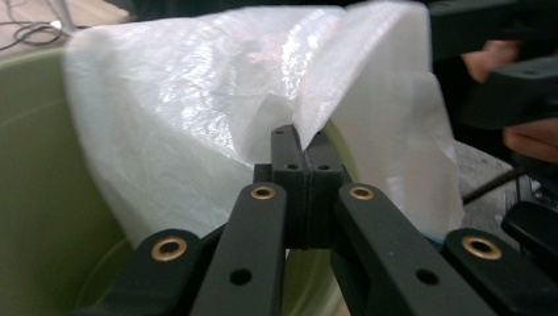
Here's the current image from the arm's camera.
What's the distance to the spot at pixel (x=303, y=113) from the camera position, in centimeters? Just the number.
12.4
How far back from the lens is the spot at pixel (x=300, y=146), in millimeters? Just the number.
106
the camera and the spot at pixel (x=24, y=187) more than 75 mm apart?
yep
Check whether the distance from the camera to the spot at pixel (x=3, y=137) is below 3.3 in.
nope
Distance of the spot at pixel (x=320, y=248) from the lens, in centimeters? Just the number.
9.1
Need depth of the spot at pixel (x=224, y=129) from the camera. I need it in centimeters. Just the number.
14.6
